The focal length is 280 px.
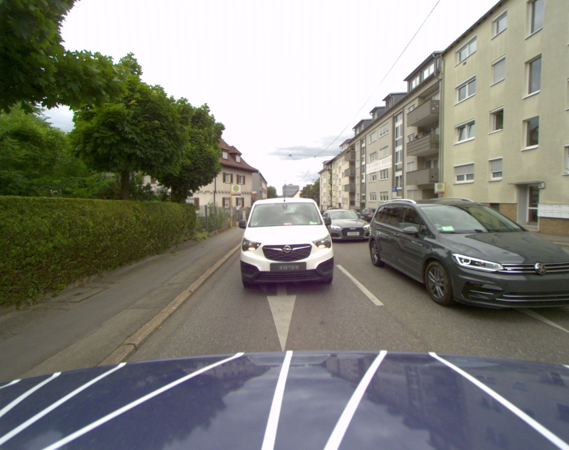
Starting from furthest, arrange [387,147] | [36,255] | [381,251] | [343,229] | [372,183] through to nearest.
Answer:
[372,183]
[387,147]
[343,229]
[381,251]
[36,255]

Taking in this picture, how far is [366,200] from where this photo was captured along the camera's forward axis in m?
41.5

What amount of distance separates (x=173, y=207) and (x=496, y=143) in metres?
18.3

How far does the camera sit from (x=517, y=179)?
14829mm

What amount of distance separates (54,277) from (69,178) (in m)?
8.65

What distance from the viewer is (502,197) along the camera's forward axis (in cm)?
1588

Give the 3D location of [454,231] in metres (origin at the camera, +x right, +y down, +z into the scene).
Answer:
(3.40, 0.12, 5.45)

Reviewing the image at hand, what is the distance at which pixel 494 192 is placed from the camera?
16.5 m

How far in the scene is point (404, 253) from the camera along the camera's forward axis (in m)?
5.17

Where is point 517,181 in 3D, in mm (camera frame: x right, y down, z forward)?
(12829, -2379, 14829)

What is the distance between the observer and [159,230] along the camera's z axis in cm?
832

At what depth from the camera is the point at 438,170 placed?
72.2 ft

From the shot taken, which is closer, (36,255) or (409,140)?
(36,255)

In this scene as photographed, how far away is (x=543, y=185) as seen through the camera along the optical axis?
13199mm

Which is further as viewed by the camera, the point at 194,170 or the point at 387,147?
the point at 387,147

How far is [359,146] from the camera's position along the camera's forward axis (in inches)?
1771

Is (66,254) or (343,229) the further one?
(343,229)

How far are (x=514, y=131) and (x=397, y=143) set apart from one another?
16428 millimetres

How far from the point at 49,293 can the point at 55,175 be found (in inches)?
304

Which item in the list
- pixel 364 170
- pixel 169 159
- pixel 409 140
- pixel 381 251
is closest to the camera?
pixel 381 251

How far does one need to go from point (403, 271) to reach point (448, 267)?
143 centimetres

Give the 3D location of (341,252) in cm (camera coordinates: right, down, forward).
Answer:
(212, 99, 1014)

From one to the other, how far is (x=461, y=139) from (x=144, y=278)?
2244cm
